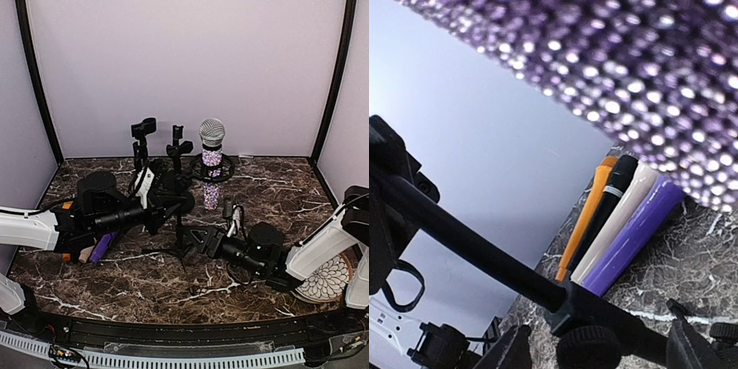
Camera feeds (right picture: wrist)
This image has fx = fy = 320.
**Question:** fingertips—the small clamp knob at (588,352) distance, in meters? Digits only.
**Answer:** 0.006

